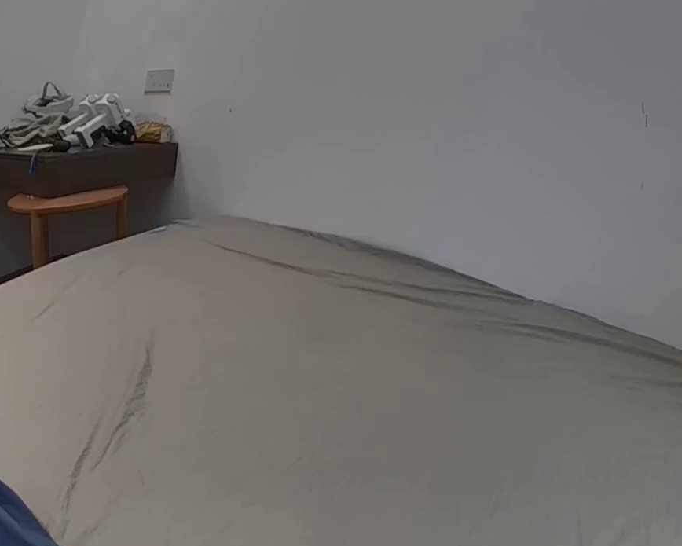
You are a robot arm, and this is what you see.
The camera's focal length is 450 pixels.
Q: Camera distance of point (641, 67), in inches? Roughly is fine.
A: ~40 in
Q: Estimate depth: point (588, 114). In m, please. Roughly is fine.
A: ~1.12 m
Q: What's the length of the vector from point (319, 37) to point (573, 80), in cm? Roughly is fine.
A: ~84 cm
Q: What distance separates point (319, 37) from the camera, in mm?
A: ~1440 mm
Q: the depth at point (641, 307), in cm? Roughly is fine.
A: ~114 cm
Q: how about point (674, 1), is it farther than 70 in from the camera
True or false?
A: False
